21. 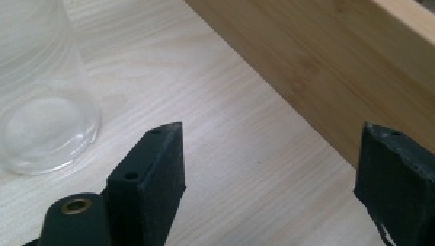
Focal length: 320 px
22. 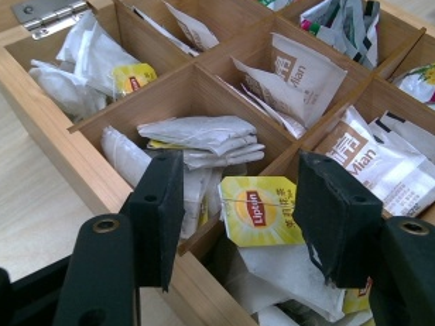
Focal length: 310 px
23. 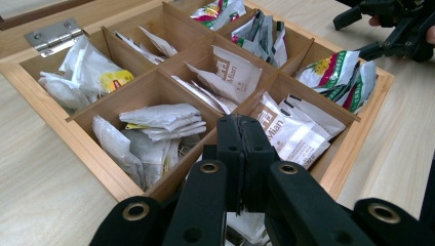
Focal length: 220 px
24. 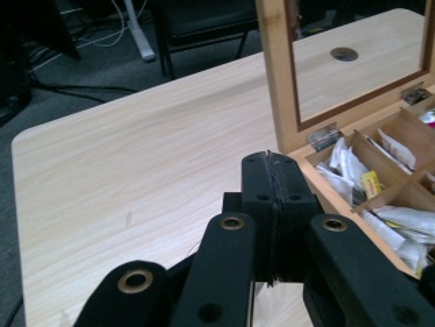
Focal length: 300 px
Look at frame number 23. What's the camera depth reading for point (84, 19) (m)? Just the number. 0.189
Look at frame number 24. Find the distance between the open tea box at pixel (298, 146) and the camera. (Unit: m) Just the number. 0.288
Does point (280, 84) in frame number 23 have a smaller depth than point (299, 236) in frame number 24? no
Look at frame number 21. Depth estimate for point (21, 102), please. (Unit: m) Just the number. 0.109
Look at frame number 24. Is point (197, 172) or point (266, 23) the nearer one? point (266, 23)
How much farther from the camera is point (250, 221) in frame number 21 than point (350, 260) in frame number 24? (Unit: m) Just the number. 0.075
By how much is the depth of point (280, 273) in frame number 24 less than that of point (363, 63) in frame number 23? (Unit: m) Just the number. 0.121
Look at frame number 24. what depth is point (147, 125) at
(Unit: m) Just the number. 0.439
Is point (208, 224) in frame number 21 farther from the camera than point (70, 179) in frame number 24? no
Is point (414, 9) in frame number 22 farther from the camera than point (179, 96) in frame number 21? yes
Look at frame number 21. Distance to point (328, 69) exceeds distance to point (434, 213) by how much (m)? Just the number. 0.069
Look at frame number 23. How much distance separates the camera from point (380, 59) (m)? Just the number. 0.346
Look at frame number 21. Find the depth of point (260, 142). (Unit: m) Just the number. 0.156
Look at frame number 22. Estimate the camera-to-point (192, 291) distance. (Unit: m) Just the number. 0.102
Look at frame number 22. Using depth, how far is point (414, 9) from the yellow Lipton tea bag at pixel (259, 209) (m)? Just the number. 0.378
